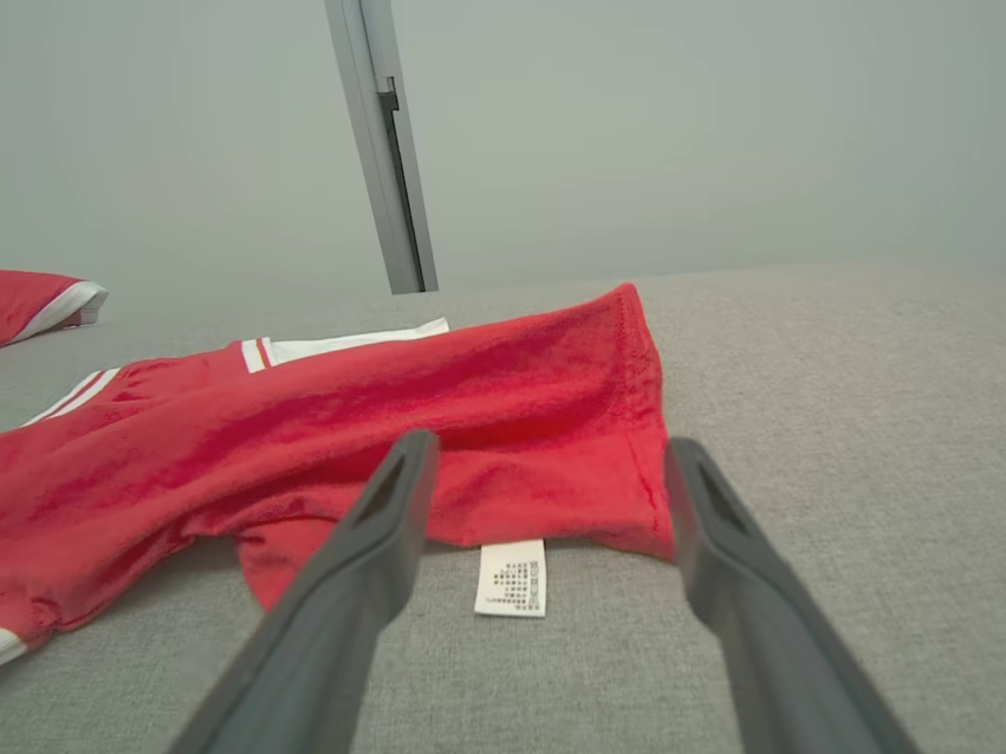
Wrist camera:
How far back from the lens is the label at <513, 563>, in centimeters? about 21.8 cm
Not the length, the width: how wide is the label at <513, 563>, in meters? about 0.024 m
